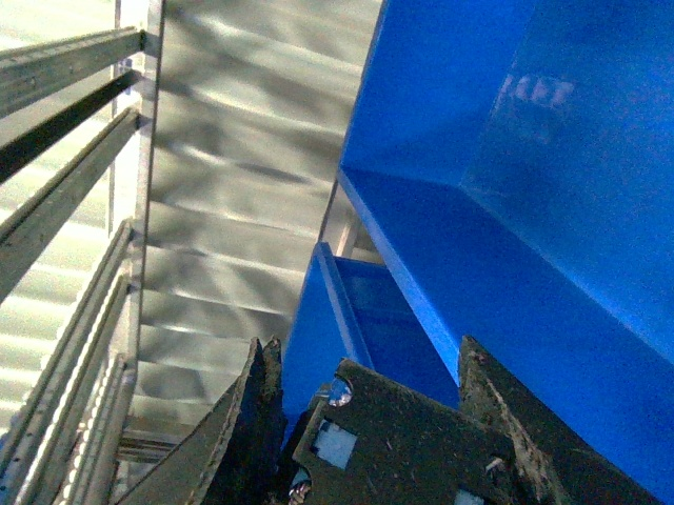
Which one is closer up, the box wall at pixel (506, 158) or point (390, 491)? point (390, 491)
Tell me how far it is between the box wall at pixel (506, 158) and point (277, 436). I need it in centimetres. 44.2 centimetres
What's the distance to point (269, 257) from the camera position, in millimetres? 1104 millimetres
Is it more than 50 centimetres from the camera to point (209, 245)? yes
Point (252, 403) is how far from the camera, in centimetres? 7.1 centimetres
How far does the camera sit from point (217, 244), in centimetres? 106.9 centimetres
